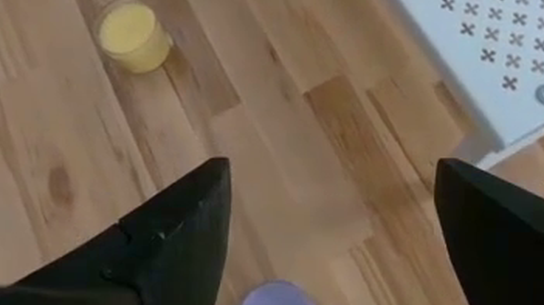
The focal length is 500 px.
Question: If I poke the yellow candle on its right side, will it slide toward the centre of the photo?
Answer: no

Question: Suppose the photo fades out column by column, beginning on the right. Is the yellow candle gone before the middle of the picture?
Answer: no

